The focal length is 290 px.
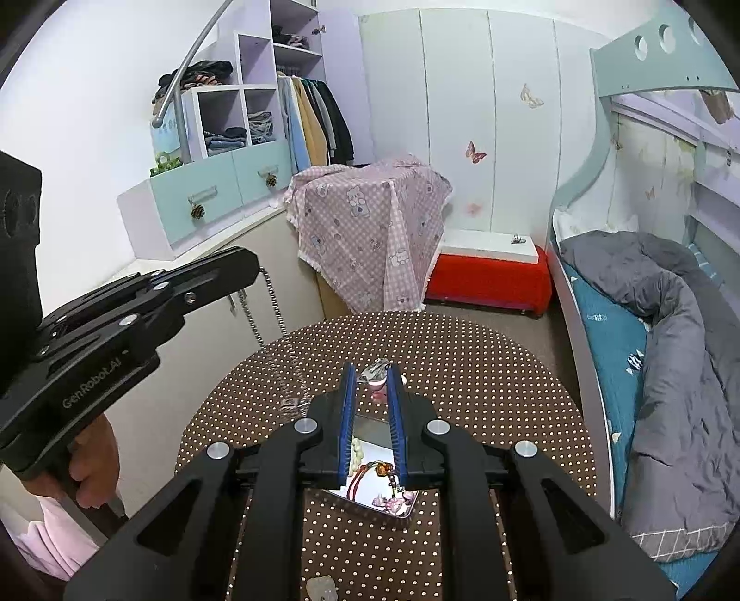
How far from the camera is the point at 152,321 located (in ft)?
0.24

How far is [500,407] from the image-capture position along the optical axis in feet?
1.09

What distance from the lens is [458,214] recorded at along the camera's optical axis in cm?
164.2

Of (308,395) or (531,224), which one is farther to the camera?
(531,224)

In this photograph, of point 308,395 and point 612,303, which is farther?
point 612,303

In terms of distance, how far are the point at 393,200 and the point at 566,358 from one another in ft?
3.79

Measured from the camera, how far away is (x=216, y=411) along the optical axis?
1.211 feet

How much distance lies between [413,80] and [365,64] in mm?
313

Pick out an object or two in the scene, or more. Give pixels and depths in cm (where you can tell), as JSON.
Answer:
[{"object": "pale trinket", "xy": [320, 588]}, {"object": "bed", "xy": [648, 347]}, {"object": "round brown polka-dot table", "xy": [486, 370], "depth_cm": 38.9}, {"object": "pink-cloth-covered box", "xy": [370, 222], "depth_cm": 109.5}, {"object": "chain", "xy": [273, 301]}]

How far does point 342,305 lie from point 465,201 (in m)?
0.97

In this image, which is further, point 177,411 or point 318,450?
point 177,411

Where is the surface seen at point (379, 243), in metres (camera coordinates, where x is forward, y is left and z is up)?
(1.121, -0.040, 0.231)

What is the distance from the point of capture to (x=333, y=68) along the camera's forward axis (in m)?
1.25

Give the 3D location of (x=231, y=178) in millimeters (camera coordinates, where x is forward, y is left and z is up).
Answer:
(926, 523, 468)

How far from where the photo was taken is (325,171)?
123.3 centimetres

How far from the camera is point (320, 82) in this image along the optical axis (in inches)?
47.44

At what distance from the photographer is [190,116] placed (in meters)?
0.69

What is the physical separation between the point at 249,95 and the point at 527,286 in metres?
1.67
